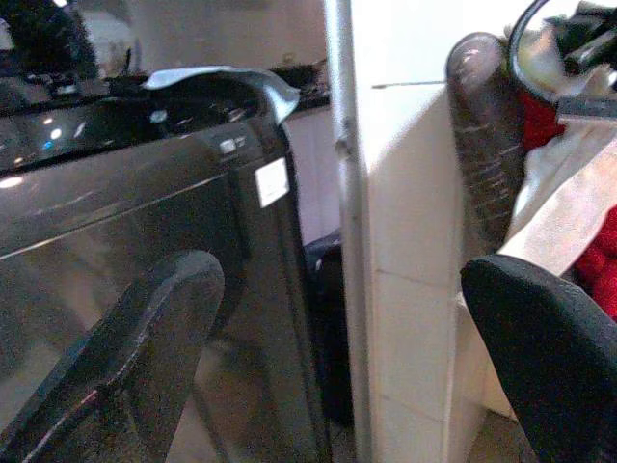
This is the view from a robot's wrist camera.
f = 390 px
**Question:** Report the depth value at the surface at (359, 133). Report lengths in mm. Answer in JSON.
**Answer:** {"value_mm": 513}

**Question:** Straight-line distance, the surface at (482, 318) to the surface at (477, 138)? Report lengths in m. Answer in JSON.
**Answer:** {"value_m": 0.249}

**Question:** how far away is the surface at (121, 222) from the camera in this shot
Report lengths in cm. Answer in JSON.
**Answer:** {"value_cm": 31.6}

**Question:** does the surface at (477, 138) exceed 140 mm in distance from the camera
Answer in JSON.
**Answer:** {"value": true}

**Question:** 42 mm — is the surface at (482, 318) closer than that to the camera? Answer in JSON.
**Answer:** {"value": false}

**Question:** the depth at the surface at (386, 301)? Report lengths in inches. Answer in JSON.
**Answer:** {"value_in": 23.3}

